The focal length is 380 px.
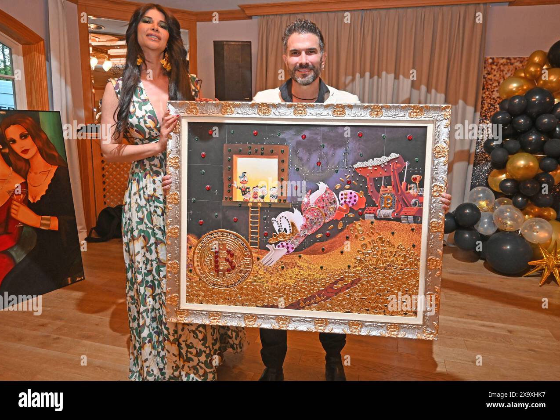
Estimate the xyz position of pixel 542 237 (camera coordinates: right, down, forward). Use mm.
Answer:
(2453, 257, 3518)

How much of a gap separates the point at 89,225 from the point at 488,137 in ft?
17.1

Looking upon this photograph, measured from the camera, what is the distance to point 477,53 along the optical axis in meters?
4.53

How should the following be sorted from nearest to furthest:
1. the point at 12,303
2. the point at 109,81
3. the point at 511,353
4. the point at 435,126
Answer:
the point at 435,126 < the point at 109,81 < the point at 511,353 < the point at 12,303

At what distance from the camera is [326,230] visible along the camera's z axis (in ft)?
4.73

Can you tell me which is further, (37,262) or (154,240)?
(37,262)

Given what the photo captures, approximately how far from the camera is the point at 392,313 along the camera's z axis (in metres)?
1.43

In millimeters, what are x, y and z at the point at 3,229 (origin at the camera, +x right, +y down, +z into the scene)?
(-1926, 133, 2643)

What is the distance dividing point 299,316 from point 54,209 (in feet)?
7.65

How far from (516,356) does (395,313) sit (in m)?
1.48

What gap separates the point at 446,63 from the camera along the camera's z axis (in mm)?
4638

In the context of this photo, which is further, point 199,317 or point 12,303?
point 12,303

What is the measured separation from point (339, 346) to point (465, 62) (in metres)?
4.11

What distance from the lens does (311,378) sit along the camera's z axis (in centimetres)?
212

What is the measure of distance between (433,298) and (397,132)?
0.63 m

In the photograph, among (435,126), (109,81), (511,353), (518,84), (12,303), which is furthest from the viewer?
(518,84)

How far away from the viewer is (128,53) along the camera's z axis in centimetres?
173

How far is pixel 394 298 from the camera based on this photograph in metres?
1.42

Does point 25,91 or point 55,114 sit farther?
point 25,91

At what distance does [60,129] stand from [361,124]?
2510 millimetres

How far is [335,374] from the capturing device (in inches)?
77.7

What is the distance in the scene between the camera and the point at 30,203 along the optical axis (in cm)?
276

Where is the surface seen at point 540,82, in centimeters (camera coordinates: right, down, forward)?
(262, -129, 379)
